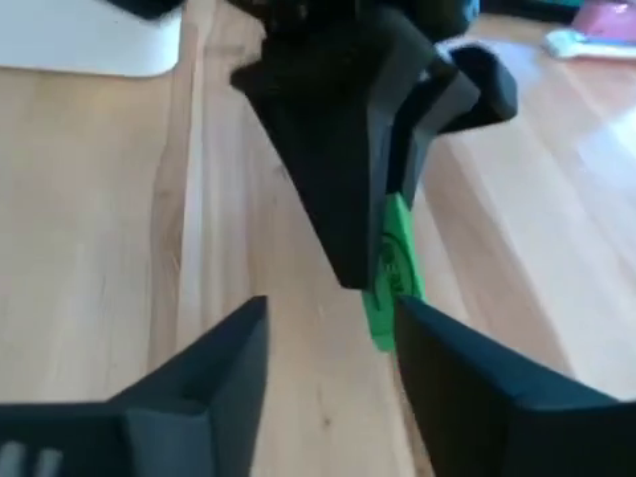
Along the camera's viewing axis, point (54, 97) is 0.233 m out.
Along the camera's viewing axis, point (135, 127) is 0.232 m out.
Along the camera's viewing axis, point (66, 25) is 0.218 m out.
Along the camera's viewing axis, point (276, 33) is 0.132 m out.
Along the camera's viewing axis, point (371, 296) is 0.151 m out.
Along the camera's viewing axis, point (97, 199) is 0.199 m out.
The distance from point (371, 296) to point (276, 33) is 0.091 m.
